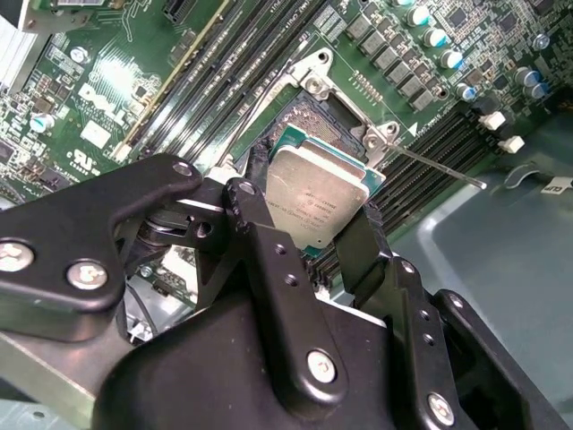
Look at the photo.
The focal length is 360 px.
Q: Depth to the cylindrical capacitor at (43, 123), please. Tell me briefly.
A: Somewhere near 18.7 cm.
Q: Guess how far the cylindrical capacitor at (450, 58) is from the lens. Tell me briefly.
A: 17.6 cm from the camera.
